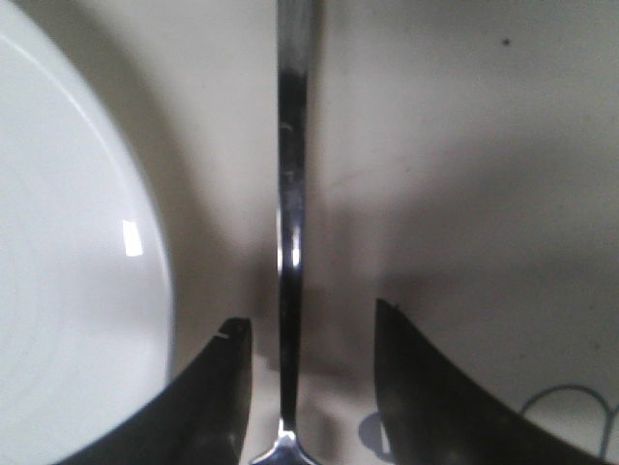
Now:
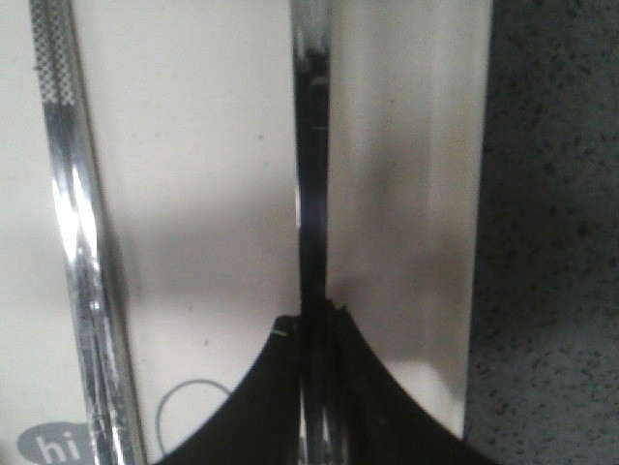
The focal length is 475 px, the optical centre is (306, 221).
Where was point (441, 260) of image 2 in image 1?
out of view
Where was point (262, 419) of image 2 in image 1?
on the gripper
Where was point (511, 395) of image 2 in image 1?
out of view
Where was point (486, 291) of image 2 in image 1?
out of view
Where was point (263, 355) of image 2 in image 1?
on the gripper
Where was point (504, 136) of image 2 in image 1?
out of view
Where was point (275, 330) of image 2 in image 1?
on the gripper
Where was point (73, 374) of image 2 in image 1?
hidden
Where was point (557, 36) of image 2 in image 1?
out of view
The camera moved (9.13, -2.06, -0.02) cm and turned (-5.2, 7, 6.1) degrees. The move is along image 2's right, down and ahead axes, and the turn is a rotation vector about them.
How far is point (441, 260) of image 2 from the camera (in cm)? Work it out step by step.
In image 1: out of view, so can't triangulate
Depth ≈ 12.9 cm
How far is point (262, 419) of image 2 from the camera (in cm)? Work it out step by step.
In image 1: it moves with the camera, so can't triangulate
Depth ≈ 7.2 cm
